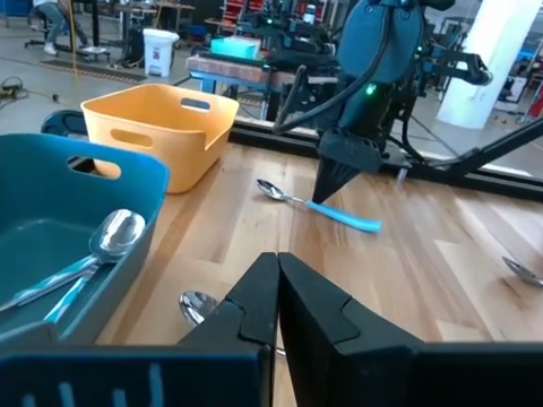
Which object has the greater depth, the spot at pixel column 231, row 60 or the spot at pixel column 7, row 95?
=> The spot at pixel column 7, row 95
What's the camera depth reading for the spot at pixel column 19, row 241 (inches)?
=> ~10.8 in
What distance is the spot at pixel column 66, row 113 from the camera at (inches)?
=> ~17.7 in
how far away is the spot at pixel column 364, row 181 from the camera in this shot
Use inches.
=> ~22.1 in
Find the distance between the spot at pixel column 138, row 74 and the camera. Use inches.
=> ~186.9 in
